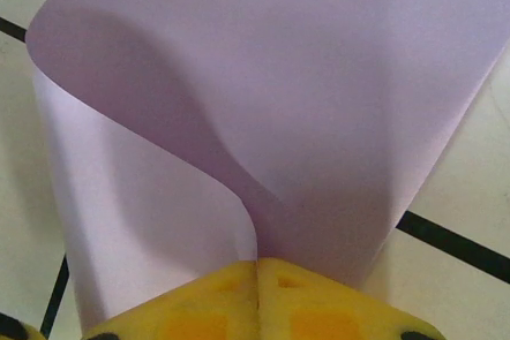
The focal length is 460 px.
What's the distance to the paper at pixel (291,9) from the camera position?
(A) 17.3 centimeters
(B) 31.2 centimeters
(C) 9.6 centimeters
C
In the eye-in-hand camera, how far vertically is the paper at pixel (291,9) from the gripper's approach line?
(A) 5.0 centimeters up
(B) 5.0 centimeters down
A
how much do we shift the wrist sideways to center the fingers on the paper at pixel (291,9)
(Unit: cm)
0.7 centimeters to the right
